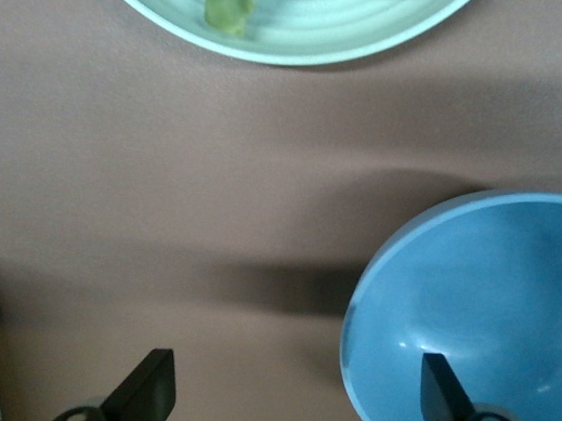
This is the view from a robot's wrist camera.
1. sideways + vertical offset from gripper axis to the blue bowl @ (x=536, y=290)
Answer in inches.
right 4.6 inches / up 0.8 inches
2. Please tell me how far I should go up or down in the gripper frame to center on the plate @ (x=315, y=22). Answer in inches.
up 5.5 inches
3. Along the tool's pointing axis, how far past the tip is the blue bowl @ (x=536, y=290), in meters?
around 0.048 meters
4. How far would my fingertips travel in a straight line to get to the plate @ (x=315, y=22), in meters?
around 0.142 meters
